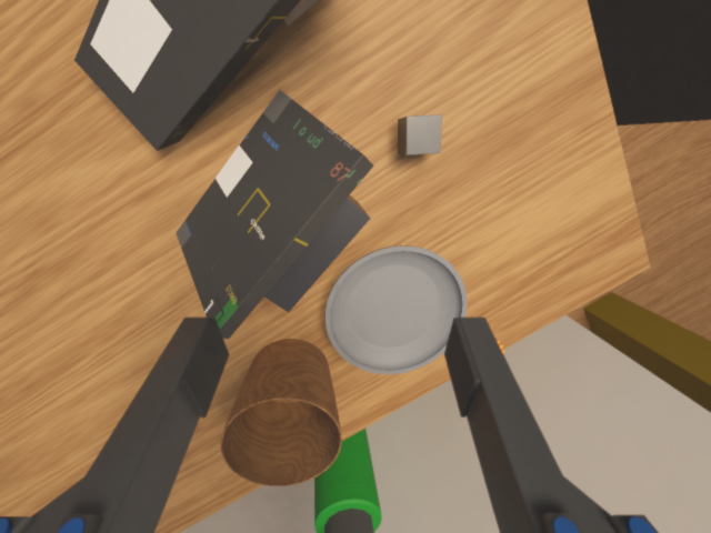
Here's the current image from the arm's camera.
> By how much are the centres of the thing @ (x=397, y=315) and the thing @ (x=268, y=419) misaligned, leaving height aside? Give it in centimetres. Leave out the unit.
13.3
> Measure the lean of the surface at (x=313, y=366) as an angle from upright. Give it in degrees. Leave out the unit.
5
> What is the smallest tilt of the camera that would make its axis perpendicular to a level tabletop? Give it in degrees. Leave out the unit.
22
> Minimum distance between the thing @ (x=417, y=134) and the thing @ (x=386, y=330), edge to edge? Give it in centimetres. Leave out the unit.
7.9
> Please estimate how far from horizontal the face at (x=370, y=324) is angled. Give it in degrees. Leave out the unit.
0
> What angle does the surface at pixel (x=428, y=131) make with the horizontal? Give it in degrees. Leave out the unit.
0
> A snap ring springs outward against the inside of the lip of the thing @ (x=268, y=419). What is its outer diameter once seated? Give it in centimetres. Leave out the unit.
9.5
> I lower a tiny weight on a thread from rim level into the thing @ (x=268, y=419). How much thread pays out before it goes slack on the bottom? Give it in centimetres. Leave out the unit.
9.0
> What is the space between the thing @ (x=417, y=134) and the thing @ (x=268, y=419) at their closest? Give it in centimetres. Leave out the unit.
20.4
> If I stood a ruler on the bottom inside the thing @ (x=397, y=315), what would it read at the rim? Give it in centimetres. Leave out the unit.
1.5
